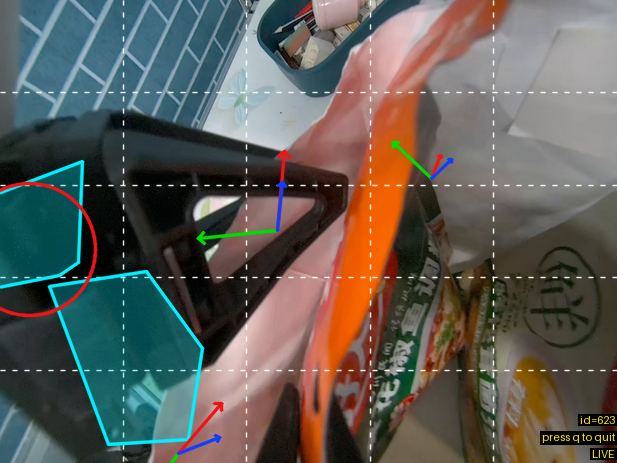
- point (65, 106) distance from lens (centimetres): 37
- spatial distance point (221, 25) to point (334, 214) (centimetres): 63
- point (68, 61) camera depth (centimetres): 36
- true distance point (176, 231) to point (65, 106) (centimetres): 47
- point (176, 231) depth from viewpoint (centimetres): 6
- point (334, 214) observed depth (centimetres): 11
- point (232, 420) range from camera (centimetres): 10
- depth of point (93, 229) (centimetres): 5
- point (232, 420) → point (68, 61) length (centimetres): 49
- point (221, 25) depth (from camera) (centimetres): 56
